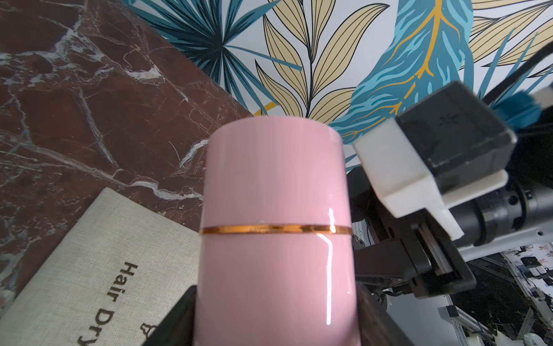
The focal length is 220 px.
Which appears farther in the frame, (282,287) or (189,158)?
(189,158)

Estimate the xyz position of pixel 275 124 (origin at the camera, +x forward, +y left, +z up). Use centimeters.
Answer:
(7.7, 0.0, 1.6)

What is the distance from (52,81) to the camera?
0.898ft

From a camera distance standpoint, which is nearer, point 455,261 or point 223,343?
point 223,343

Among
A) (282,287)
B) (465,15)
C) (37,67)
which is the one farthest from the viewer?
(465,15)

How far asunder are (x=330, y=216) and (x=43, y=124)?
1.109ft

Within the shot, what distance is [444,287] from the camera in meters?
0.130

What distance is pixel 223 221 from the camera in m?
0.074

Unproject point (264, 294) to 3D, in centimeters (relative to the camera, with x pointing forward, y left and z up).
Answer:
(6.5, 0.4, -3.4)

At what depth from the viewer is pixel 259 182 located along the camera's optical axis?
0.073m

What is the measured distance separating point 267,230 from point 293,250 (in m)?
0.010

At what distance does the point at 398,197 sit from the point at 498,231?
0.124 m

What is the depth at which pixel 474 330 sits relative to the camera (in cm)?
73.9

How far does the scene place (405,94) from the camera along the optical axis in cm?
53.8

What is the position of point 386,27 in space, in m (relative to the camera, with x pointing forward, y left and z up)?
(0.450, -0.230, 0.286)

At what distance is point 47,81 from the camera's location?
0.884 ft

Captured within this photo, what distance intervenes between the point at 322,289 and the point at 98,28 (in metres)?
0.503

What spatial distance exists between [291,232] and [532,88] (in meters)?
0.747

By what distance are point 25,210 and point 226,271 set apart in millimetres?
258

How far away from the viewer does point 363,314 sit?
0.261 feet

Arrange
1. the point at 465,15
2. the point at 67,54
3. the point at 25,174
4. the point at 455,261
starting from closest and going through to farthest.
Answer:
the point at 455,261 < the point at 25,174 < the point at 67,54 < the point at 465,15

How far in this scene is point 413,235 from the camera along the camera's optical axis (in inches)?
5.42

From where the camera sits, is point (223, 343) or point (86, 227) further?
point (86, 227)
